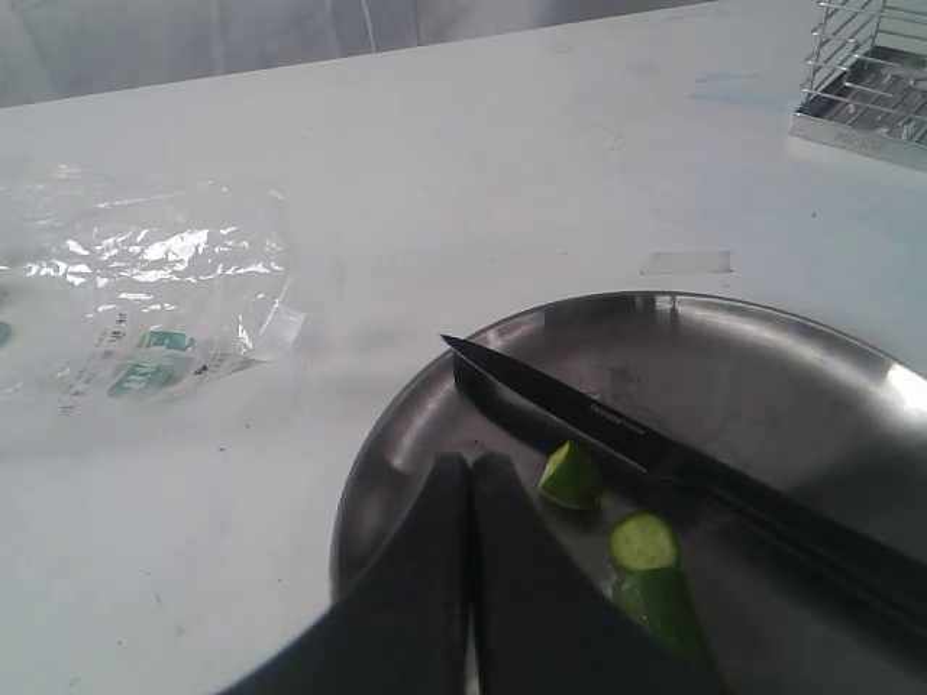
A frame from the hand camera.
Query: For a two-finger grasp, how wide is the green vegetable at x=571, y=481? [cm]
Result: 2.2 centimetres.
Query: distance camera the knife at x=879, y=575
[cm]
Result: 24.1 centimetres.
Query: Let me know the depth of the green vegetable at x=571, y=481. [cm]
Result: 26.9 centimetres.
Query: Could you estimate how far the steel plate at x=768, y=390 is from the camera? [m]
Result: 0.314 metres.
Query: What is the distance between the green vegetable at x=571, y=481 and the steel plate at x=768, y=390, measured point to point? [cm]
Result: 10.7 centimetres.
